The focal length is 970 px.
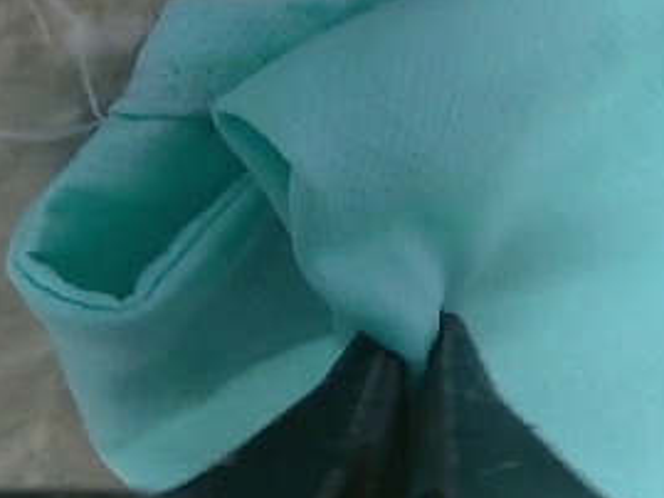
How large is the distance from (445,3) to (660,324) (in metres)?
0.082

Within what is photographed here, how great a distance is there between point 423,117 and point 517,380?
5.9 centimetres

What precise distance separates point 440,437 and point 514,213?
5.6cm

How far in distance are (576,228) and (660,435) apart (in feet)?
0.208

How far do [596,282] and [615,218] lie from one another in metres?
0.013

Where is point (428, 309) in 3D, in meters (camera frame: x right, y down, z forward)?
(0.014, 0.008, 0.134)

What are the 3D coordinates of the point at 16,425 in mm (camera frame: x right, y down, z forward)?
(-45, 26, 148)

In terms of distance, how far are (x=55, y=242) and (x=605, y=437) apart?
11.2 cm

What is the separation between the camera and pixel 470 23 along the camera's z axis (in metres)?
0.125

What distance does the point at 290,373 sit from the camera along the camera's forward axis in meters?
0.147

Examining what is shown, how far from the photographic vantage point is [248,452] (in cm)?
9.3

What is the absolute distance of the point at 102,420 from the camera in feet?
0.467

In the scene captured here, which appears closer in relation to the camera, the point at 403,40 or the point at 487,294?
the point at 403,40

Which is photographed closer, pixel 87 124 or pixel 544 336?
pixel 87 124

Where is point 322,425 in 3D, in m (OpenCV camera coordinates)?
(-0.001, 0.018, 0.098)

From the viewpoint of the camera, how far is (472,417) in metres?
0.099

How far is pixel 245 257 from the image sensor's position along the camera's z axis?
13.2cm

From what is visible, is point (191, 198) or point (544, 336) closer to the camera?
point (191, 198)

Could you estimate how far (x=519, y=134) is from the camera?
0.133 meters

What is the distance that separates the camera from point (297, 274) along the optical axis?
0.449 ft

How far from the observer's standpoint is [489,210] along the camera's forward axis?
0.456ft
